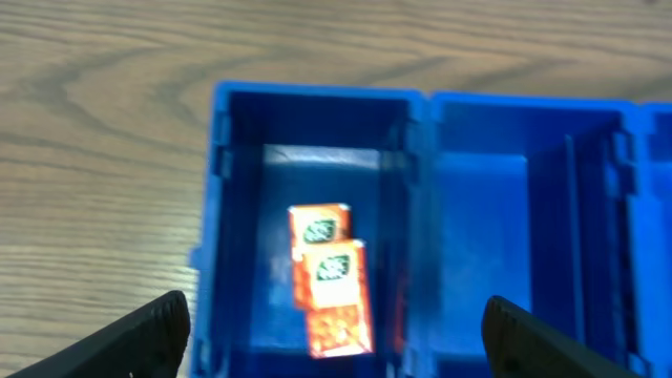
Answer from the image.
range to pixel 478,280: 9 in
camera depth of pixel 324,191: 9 in
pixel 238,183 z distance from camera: 7 in
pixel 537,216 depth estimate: 9 in
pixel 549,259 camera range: 8 in
